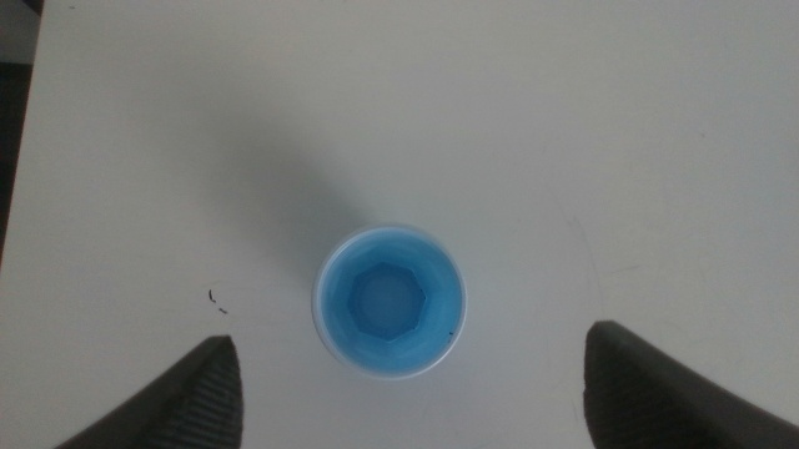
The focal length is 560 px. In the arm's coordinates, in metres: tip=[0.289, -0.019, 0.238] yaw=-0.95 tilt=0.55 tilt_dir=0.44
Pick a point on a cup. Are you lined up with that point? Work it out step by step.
Cup: pixel (388, 301)
Where the gripper would land: (373, 343)
Gap right in the picture ≈ 0.011 m
Gap up in the picture ≈ 0.024 m
Picture right, in the arm's axes = (cos(yaw), sin(yaw)) = (cos(-0.95), sin(-0.95)) = (0.582, -0.813)
Picture up, in the arm's axes = (-sin(yaw), cos(yaw)) = (0.813, 0.582)
Move = gap right · picture right + gap up · picture up = 0.011 · (0.582, -0.813) + 0.024 · (0.813, 0.582) = (0.026, 0.005) m
New position = tip + move = (0.289, -0.019) + (0.026, 0.005) = (0.315, -0.014) m
Length of the move = √(0.026² + 0.005²) = 0.026 m
Lined up (within 0.02 m)? 0.026 ≥ 0.02, so no
